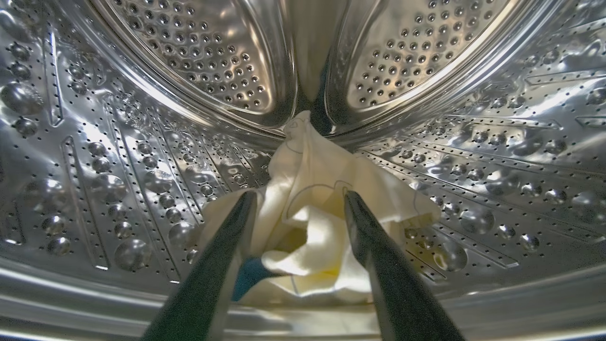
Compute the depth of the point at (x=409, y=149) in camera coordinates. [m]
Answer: 0.243m
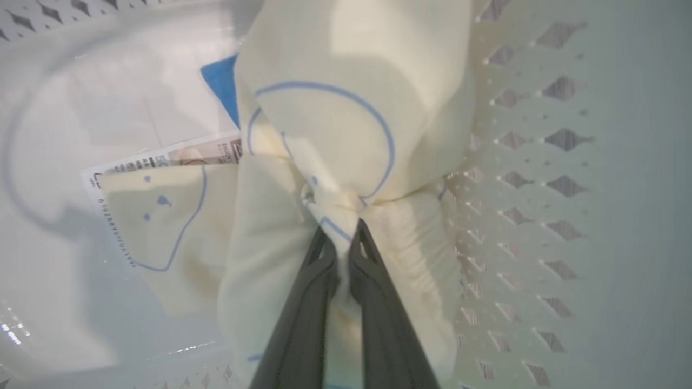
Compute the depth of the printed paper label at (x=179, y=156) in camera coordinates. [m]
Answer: 0.140m
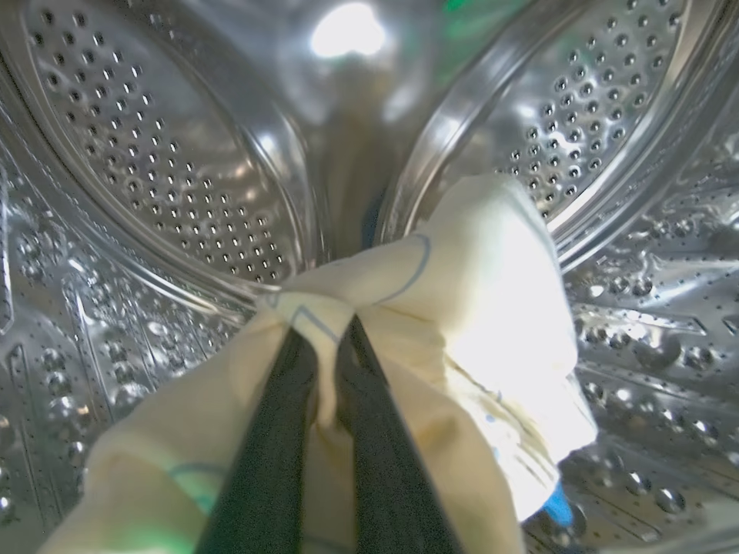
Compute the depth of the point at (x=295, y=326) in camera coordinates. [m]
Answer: 0.088m
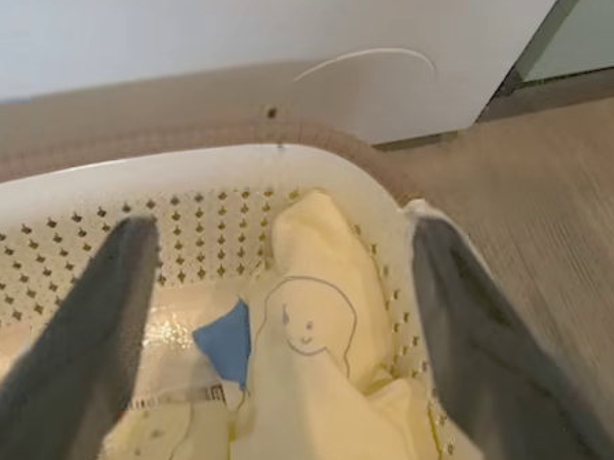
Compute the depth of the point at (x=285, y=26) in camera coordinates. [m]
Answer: 0.305m
